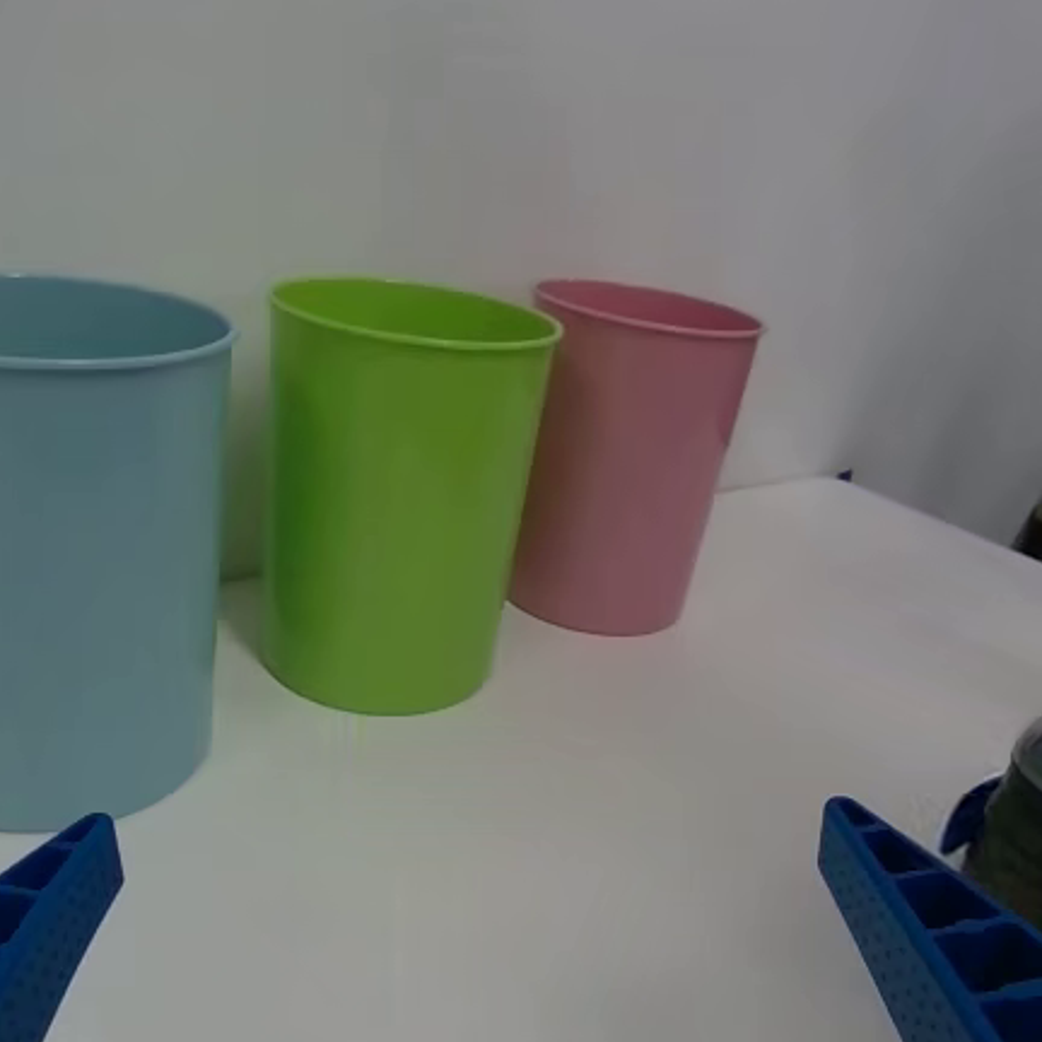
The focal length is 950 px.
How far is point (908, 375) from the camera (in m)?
1.07
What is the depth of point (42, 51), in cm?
45.2
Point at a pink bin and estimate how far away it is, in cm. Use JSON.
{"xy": [630, 469], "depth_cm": 59.0}
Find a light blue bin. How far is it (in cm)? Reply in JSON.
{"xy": [49, 563], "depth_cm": 36.3}
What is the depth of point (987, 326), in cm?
112.9
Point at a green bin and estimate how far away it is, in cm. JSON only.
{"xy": [399, 502], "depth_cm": 46.9}
